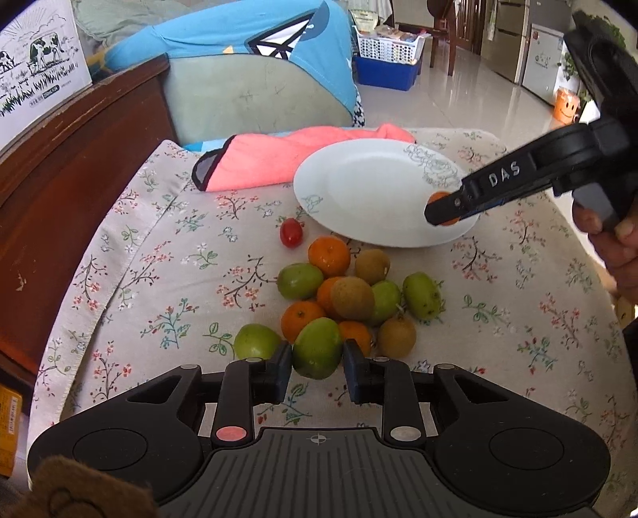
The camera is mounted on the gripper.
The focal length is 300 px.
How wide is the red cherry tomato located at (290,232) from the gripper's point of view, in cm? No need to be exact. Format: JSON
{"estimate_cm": 2}

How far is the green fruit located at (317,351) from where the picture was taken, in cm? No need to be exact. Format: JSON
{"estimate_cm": 14}

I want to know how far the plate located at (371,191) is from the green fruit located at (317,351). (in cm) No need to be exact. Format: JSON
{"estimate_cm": 22}

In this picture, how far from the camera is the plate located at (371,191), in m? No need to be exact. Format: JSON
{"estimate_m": 0.31}

